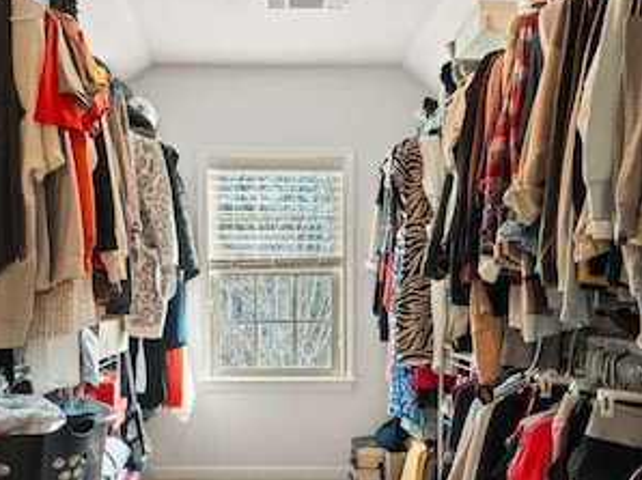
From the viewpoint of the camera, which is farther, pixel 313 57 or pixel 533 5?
pixel 313 57

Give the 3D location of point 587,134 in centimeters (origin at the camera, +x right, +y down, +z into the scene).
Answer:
(44, -17, 119)

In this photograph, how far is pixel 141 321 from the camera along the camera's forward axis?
104 inches

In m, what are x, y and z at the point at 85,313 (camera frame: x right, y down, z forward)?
(-0.59, 0.18, 1.60)

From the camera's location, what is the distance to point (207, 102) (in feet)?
13.0

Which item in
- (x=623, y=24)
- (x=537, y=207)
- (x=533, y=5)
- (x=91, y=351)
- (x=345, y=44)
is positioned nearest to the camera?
(x=623, y=24)

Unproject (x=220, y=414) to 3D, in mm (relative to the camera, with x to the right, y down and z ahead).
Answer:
(-601, 1045, 3815)

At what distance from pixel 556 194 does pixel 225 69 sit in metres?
2.95

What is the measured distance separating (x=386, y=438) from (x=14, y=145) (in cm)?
278

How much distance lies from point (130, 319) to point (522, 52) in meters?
1.77

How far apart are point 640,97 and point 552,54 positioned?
34 cm

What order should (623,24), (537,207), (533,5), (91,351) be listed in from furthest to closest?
(91,351) → (533,5) → (537,207) → (623,24)

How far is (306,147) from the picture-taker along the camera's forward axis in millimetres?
4006

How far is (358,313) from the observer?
3.98 metres

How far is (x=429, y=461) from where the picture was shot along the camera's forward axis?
321 centimetres

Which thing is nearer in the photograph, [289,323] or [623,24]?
[623,24]

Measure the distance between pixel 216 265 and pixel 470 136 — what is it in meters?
2.35

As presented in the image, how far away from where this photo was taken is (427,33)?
3.53m

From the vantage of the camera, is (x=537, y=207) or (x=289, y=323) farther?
(x=289, y=323)

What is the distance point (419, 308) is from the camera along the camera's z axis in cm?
282

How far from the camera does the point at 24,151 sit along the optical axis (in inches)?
55.7

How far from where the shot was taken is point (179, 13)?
329cm

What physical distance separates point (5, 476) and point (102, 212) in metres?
0.72
